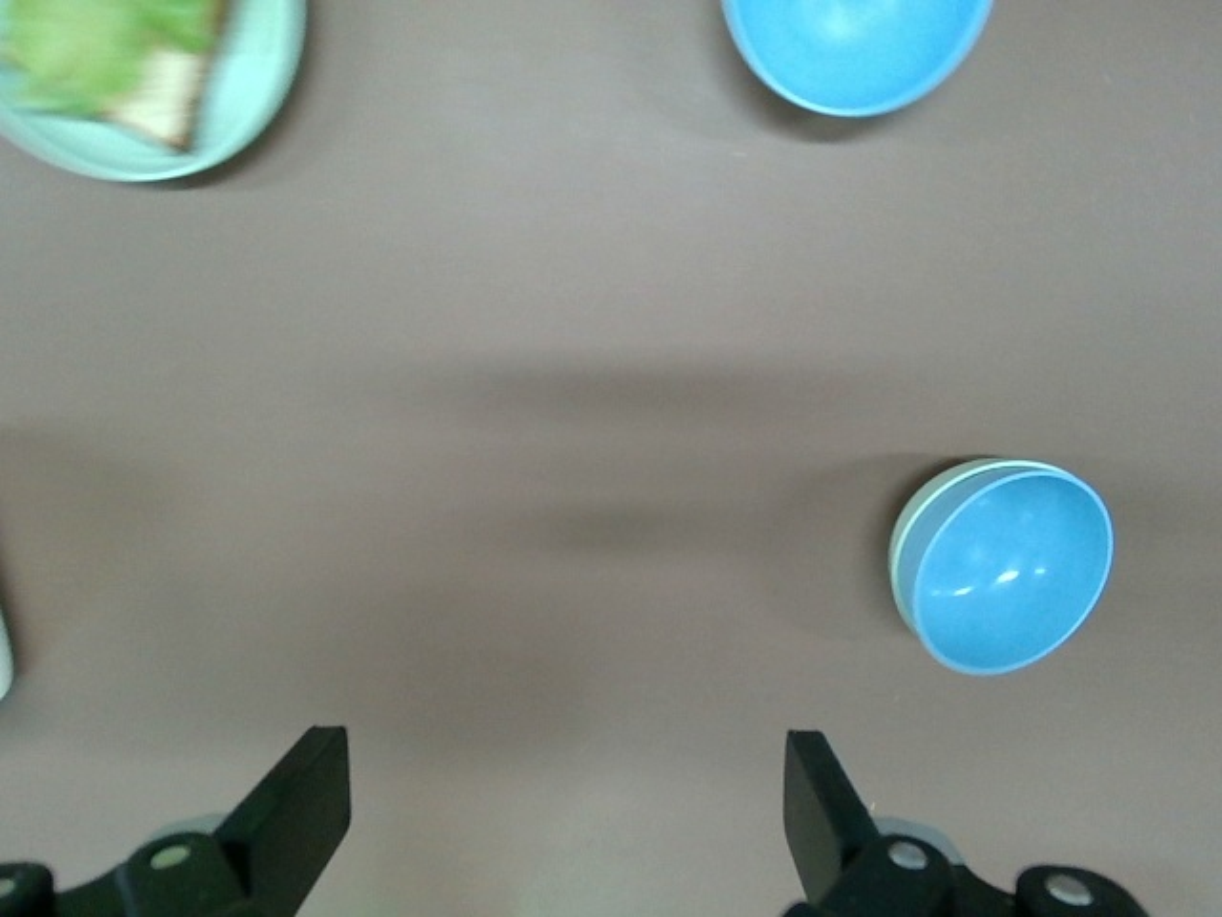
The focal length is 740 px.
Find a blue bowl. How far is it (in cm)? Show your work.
Location: (854, 58)
Opposite edges: (745, 58), (963, 58)
Size in the image = 963 - 745 = 218 px
Actual size ~ 11.1 cm
Depth = focal length * actual size / size in the image = 740 * 11.1 / 218 = 37.7 cm
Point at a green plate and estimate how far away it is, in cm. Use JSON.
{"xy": [252, 75], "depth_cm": 41.8}
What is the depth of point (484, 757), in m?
0.56
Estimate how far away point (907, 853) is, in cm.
10.3
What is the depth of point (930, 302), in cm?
46.1
